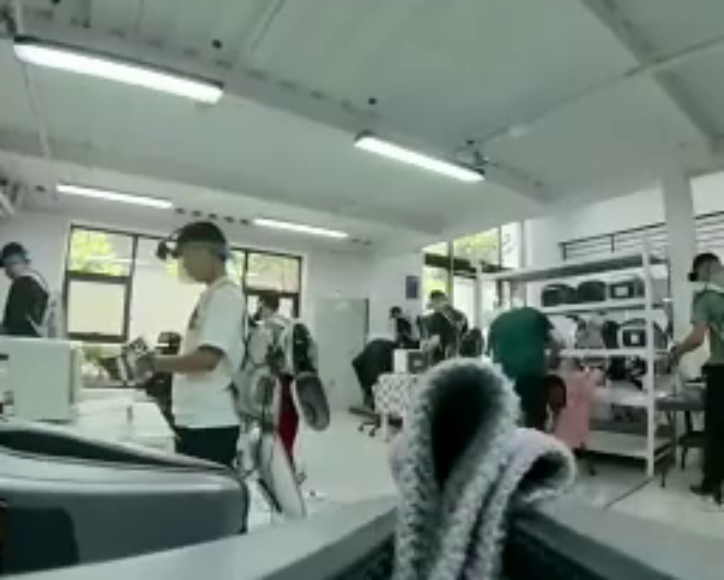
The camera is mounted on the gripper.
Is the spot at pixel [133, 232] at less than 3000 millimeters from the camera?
no
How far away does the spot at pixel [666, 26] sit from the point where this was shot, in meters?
1.844 meters
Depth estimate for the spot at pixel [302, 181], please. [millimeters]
4719 millimeters
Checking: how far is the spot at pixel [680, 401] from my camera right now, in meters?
2.468 meters
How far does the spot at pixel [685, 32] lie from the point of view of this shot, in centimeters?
183.0 centimeters
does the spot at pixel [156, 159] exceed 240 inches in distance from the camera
no
